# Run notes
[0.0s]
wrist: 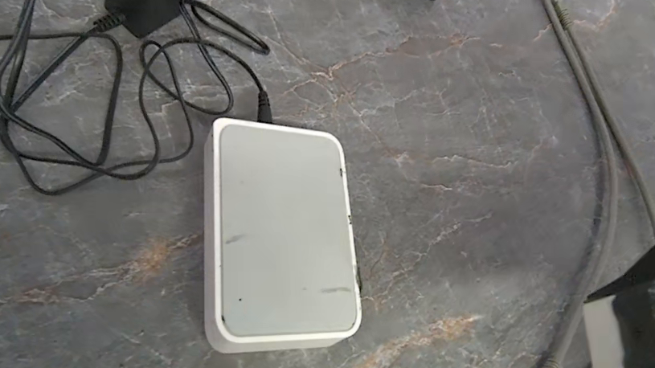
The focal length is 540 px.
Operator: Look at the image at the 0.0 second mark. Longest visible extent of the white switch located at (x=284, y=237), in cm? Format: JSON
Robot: {"value_cm": 10.6}
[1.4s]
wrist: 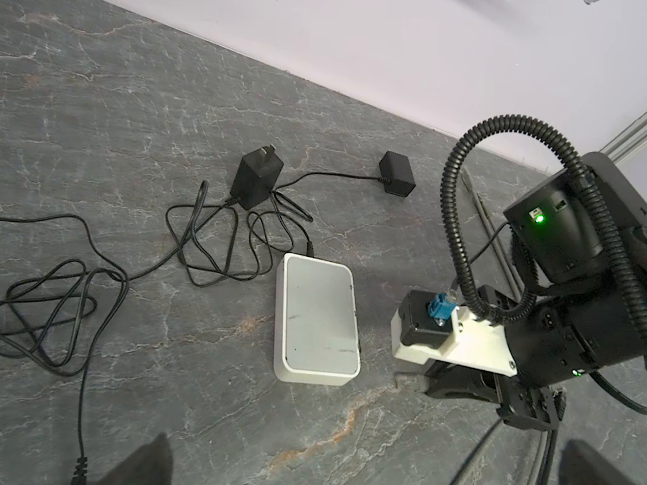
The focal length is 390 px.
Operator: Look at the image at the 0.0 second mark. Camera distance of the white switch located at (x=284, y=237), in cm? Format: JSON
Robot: {"value_cm": 26.2}
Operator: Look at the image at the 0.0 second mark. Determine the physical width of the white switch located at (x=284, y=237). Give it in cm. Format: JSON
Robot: {"value_cm": 7.3}
